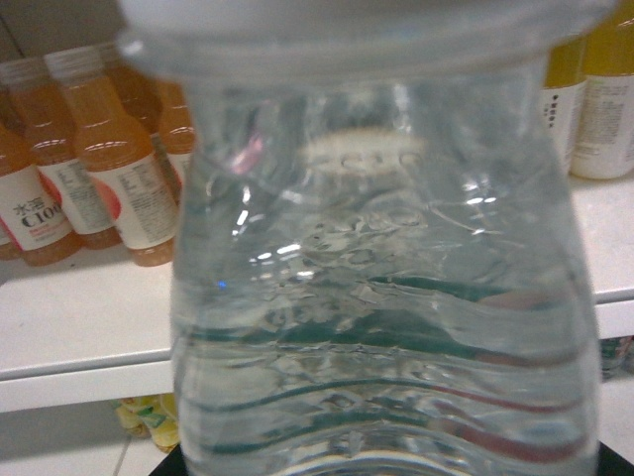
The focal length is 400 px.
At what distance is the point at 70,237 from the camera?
442 millimetres

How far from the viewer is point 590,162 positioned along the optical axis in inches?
15.08

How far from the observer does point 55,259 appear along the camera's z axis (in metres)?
0.436

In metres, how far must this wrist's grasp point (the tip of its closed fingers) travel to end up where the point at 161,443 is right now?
0.537

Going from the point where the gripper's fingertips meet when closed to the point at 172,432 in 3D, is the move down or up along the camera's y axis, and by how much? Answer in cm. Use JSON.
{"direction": "down", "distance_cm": 22.3}

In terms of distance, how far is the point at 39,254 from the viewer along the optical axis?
0.427 m

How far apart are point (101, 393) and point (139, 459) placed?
0.323 meters

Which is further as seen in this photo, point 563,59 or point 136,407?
point 136,407

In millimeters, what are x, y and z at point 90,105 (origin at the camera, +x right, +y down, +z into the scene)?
(-195, -119, 329)

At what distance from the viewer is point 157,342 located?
304 mm

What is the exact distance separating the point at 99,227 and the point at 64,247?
0.159ft

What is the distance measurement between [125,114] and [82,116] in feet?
0.108

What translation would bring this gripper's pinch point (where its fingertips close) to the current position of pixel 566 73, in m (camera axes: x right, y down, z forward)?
(0.193, -0.168, 0.228)

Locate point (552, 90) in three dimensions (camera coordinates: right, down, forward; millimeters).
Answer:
(192, -133, 333)

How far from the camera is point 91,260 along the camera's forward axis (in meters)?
0.428

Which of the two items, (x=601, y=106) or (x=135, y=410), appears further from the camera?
(x=135, y=410)

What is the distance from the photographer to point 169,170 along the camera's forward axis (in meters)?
0.380

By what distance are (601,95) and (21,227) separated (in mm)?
573

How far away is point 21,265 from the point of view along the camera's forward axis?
0.455 metres

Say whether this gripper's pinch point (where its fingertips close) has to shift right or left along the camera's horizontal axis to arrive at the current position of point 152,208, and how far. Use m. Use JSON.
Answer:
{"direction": "left", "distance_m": 0.169}

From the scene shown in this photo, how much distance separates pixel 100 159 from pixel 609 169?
469mm

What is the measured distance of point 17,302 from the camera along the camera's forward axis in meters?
0.384

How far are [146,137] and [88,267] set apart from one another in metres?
0.161

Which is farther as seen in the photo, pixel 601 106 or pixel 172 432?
pixel 172 432

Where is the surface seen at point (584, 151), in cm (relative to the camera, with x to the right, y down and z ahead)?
(25.2, -9.3, 38.1)
